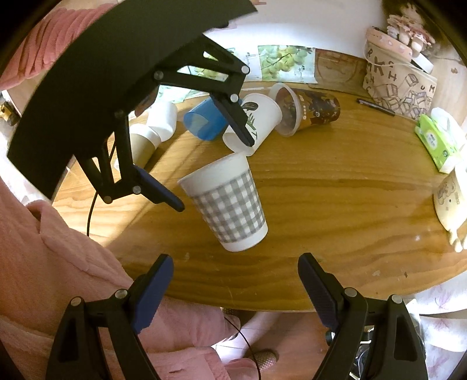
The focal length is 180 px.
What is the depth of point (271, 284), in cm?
18.0
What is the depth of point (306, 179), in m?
0.23
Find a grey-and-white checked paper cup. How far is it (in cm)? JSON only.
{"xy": [222, 190], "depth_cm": 14.7}
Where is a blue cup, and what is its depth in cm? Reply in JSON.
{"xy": [205, 120], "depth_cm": 26.3}
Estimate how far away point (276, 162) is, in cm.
25.5
